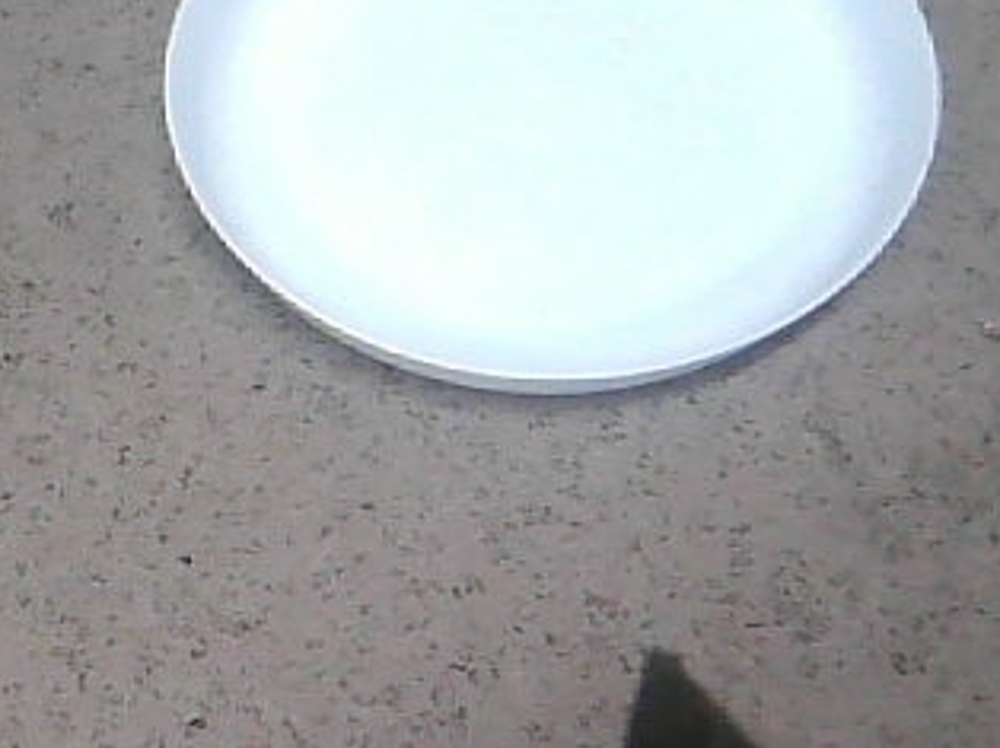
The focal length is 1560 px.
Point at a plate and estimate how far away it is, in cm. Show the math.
Location: (555, 93)
Endpoints: (160, 100), (941, 100)
Size in the image = 941 - 160 = 781 px
Physical size ≈ 18.3 cm
Distance = focal length · physical size / size in the image = 1560 · 18.3 / 781 = 36.6 cm
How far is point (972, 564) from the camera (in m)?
0.327
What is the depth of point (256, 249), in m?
0.362
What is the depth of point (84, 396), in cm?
36.2
